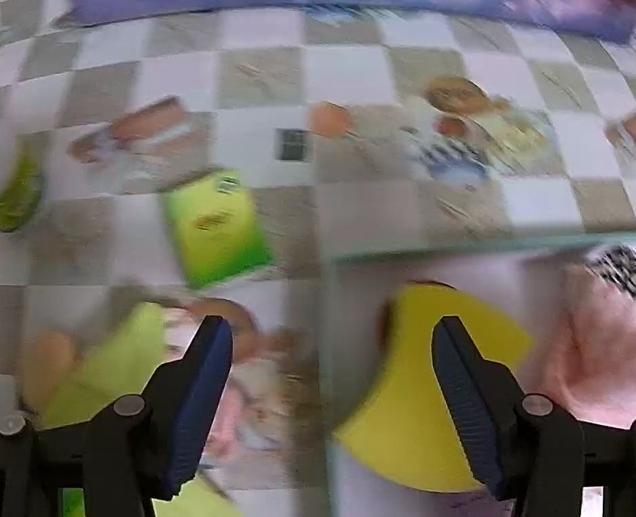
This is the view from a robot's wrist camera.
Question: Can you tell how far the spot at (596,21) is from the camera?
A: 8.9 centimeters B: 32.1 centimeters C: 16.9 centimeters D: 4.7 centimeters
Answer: B

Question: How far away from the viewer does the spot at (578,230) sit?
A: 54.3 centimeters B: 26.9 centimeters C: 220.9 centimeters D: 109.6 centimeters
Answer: B

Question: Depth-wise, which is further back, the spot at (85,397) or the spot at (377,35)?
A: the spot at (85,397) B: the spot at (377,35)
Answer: B

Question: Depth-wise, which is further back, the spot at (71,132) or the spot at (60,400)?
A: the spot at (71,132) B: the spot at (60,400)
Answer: A

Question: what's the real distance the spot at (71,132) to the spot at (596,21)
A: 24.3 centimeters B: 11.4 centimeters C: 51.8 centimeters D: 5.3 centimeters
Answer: C

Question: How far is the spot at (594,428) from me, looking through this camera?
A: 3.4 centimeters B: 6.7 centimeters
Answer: B

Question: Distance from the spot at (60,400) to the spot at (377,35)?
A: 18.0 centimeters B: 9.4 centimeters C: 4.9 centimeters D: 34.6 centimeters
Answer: D

